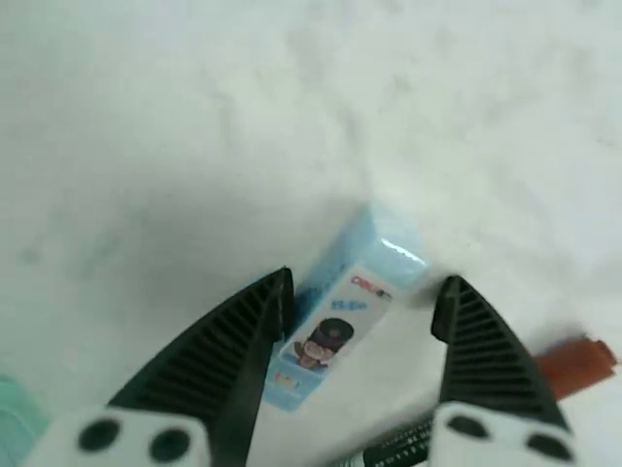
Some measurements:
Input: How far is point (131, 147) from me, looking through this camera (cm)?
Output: approximately 14.0 cm
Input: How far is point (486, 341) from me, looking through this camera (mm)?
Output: approximately 101 mm
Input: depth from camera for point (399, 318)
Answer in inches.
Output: approximately 6.2 in
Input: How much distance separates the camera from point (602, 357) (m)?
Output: approximately 0.145 m
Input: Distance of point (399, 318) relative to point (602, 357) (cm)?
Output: approximately 6.6 cm
